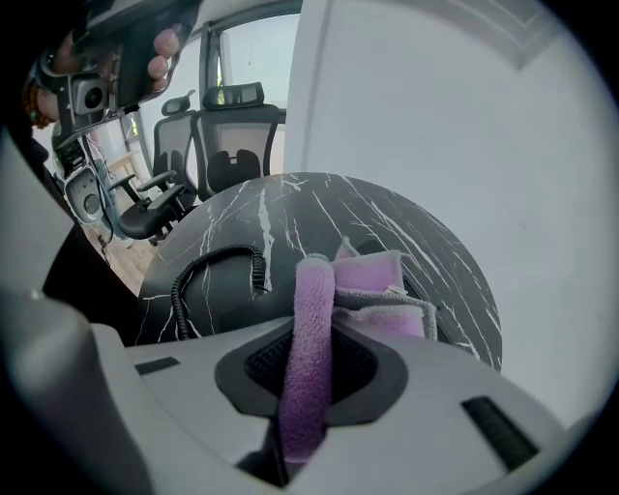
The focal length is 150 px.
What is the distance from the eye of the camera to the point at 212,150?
656mm

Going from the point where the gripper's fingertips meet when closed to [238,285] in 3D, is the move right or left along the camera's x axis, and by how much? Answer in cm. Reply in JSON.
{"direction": "left", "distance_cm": 9.7}

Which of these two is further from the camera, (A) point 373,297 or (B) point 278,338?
(A) point 373,297

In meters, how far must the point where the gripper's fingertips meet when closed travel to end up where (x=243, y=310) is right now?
0.07

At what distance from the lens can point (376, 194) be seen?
0.45 metres

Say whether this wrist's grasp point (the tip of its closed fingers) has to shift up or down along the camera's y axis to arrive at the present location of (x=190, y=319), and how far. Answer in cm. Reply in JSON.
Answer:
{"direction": "down", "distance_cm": 4.2}

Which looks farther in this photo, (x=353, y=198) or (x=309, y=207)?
(x=353, y=198)

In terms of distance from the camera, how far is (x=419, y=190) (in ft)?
2.05

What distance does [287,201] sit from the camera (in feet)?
1.15

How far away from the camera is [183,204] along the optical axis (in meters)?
0.74

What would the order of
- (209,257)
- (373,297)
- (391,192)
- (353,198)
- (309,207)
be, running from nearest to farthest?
(373,297) < (209,257) < (309,207) < (353,198) < (391,192)

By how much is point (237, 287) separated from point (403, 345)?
199 mm

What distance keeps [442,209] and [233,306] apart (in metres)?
0.97

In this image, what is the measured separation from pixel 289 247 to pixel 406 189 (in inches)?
28.34

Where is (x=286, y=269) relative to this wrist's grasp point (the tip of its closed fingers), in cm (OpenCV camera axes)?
(-3.2, -1.8, 11.3)

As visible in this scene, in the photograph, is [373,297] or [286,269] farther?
[286,269]

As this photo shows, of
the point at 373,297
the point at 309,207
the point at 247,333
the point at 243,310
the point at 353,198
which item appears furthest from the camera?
the point at 353,198

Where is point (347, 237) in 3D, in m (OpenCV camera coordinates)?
(0.071, -0.018, 0.285)

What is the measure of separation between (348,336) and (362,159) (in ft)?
2.54

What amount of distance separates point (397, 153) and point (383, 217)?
0.46 m

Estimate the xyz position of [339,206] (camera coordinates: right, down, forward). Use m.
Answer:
(0.072, -0.104, 0.366)

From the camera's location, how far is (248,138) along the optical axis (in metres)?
0.68

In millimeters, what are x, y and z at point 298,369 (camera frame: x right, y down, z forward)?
(-9, 78, 76)

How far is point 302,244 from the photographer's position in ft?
0.85

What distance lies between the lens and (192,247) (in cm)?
22.0

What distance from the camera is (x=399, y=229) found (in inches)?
13.04
